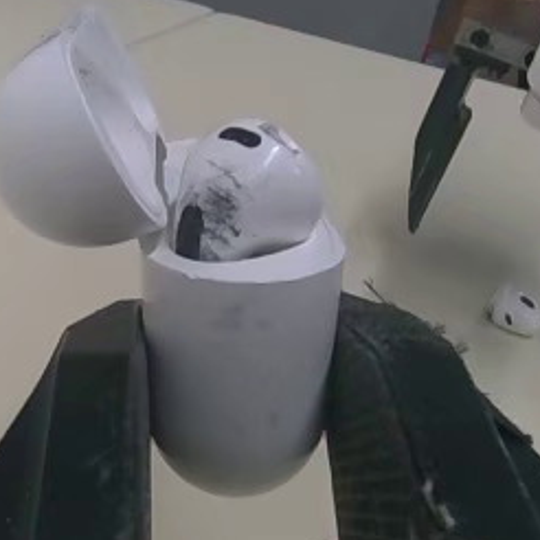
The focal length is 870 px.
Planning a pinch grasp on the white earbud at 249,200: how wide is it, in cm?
It measures about 1.3 centimetres.
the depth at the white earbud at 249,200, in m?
0.078 metres.
